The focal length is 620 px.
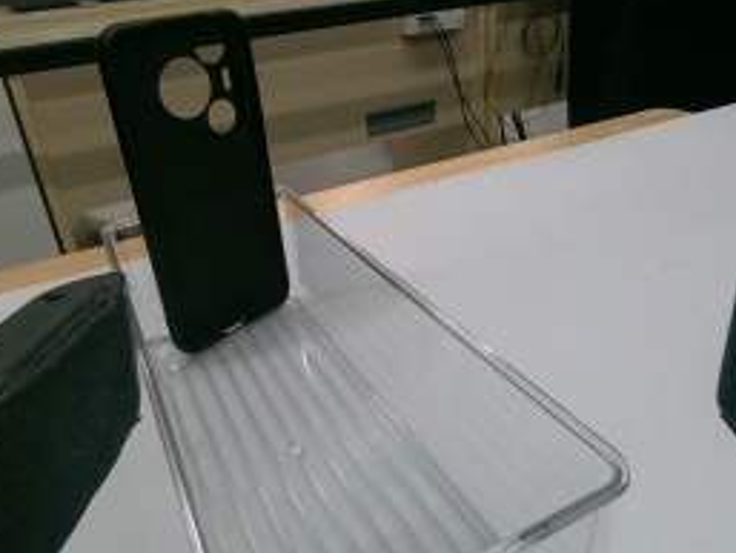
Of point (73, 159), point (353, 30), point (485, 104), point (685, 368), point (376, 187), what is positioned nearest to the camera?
point (685, 368)

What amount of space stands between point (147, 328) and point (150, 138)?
0.407 feet

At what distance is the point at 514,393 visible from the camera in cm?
18.5

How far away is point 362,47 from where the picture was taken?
1.54m

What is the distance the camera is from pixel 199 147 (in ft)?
1.00

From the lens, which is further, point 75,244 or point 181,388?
point 75,244

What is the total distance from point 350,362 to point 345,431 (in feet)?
0.16

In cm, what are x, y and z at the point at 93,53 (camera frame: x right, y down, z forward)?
(-45.7, -37.2, 101.1)

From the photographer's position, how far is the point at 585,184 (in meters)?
0.51

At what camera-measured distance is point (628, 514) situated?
230mm

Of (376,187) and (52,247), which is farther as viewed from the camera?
(52,247)

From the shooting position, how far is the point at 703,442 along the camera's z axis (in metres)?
0.26

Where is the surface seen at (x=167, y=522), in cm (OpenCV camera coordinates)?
(-7.9, 9.6, 24.4)

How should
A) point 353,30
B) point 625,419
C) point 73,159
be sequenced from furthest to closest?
point 353,30 > point 73,159 > point 625,419

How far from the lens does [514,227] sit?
17.66 inches

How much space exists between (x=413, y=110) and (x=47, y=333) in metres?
1.68

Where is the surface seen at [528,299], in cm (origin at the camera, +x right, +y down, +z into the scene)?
(9.3, 1.3, 36.3)

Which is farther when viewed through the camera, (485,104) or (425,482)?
(485,104)

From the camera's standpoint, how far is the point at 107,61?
0.841 ft

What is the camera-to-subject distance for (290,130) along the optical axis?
61.39 inches

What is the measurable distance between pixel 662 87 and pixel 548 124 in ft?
1.84

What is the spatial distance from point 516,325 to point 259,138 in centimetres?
17.1

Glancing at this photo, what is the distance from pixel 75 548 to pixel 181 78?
132.7 cm
